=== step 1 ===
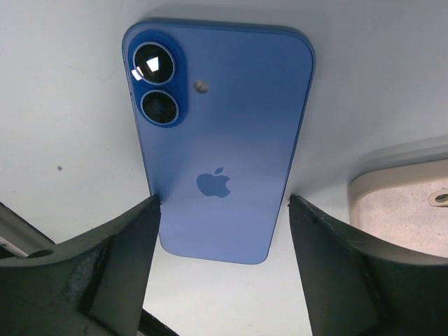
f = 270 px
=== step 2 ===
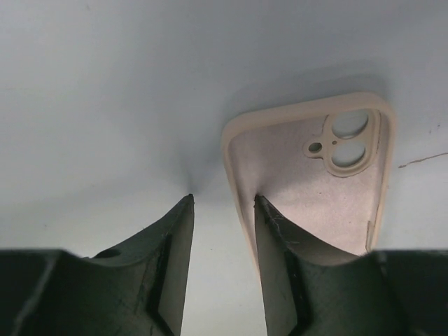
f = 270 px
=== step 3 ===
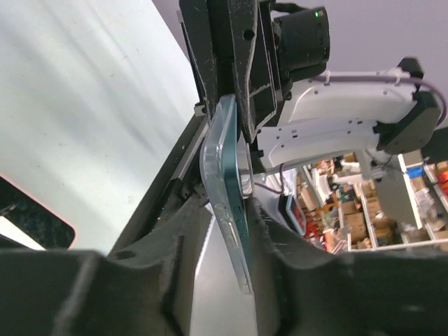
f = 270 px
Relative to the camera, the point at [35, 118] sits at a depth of 0.313 m.
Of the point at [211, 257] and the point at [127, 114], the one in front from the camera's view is the point at [127, 114].
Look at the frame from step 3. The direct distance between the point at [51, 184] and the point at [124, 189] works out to 0.103 m.
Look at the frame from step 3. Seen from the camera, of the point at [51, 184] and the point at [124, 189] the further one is the point at [124, 189].
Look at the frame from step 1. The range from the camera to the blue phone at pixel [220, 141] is 0.122 m.
